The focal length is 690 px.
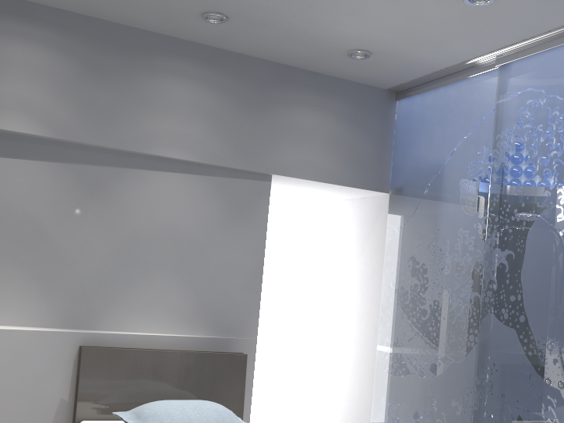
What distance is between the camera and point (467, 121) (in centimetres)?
442

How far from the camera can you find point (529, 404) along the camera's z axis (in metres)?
3.65

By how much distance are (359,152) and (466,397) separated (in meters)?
1.84

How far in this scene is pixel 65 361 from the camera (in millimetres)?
3838

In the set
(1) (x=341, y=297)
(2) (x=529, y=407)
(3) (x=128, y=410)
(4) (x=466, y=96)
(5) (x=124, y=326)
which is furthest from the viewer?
(1) (x=341, y=297)

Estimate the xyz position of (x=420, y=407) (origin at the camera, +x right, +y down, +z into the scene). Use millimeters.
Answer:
(889, 1264, 4442)

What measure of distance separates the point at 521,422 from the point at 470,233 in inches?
45.2

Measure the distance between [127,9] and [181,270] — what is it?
1.59 metres

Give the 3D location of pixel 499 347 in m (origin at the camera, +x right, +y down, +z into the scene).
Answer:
(1.21, 0.76, 3.89)

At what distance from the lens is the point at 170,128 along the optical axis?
4.29m

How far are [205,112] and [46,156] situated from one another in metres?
1.03

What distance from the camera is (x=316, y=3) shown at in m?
3.67

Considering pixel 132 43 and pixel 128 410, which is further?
pixel 132 43

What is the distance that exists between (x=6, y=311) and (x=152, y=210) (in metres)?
1.05

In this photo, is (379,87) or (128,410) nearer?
(128,410)

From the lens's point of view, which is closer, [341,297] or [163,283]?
[163,283]

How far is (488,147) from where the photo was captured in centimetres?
421

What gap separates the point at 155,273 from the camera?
14.0 ft

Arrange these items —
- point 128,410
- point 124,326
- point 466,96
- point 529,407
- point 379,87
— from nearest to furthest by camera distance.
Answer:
point 529,407, point 128,410, point 124,326, point 466,96, point 379,87

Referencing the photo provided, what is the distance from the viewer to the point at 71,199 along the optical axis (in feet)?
13.3

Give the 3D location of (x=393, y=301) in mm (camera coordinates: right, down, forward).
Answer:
(778, 631, 4838)

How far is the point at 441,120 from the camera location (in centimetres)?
464

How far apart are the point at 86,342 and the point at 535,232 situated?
8.44ft
